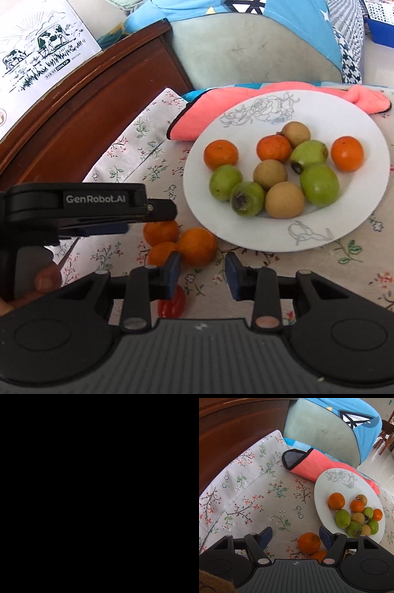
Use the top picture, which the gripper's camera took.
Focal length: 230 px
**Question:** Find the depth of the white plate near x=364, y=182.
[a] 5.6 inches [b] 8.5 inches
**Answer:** [a]

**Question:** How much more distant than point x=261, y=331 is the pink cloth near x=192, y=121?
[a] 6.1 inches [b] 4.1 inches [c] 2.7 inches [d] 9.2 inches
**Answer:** [d]

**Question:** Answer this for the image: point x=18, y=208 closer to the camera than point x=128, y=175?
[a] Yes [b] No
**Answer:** [a]

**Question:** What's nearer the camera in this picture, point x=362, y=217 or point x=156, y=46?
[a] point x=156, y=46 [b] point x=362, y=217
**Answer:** [b]

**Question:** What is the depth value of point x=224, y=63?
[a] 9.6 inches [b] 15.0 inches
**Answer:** [b]

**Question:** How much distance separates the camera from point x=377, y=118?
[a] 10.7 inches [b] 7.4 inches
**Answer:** [b]

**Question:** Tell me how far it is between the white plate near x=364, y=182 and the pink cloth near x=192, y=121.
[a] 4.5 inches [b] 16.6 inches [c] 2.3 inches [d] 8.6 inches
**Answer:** [d]

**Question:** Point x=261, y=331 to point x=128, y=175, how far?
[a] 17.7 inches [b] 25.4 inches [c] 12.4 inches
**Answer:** [c]

